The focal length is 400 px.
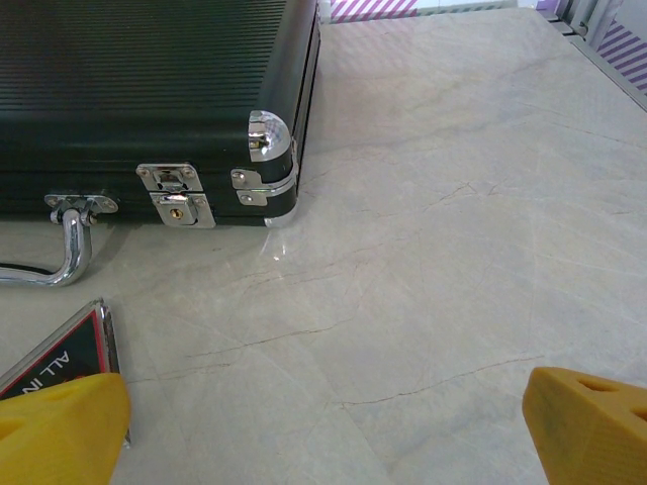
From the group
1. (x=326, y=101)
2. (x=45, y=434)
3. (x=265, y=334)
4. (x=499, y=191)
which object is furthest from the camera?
(x=326, y=101)

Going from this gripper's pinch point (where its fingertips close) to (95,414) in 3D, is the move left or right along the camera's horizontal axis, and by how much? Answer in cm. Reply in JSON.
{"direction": "left", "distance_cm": 4.8}

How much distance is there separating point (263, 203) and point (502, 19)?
0.328 m

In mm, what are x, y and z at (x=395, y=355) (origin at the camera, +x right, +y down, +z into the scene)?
(32, 47, 166)

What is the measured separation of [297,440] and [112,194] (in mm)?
137

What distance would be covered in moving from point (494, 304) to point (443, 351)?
3.5 cm

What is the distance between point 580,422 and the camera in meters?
0.075

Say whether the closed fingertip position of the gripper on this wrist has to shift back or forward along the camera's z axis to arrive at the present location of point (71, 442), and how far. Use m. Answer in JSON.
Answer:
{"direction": "back", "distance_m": 0.018}

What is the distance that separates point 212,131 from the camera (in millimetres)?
164

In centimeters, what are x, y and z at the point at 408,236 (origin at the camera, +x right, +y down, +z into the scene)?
(4.7, -0.4, 20.6)

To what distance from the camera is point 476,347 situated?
16.7 centimetres

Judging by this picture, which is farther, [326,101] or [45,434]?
[326,101]

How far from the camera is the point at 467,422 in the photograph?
148mm

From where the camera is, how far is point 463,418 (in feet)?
0.488

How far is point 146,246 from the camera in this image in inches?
8.26

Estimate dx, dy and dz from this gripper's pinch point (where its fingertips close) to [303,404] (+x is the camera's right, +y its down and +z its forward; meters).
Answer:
(-0.007, 0.028, 0.062)

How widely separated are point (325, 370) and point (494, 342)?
73 millimetres

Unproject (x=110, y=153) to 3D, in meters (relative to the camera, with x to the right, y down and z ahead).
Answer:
(-0.089, -0.039, 0.168)

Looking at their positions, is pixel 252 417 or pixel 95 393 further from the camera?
pixel 252 417

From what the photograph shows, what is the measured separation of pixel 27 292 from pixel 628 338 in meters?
0.276

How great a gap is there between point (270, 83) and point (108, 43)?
10.4 centimetres

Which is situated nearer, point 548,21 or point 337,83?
point 337,83

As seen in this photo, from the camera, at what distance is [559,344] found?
0.543 feet

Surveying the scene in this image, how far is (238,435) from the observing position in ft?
0.488

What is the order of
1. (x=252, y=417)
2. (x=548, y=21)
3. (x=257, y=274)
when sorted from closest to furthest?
(x=252, y=417) < (x=257, y=274) < (x=548, y=21)

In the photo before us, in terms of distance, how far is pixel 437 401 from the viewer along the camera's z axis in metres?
0.153

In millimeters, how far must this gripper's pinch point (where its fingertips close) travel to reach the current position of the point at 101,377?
50
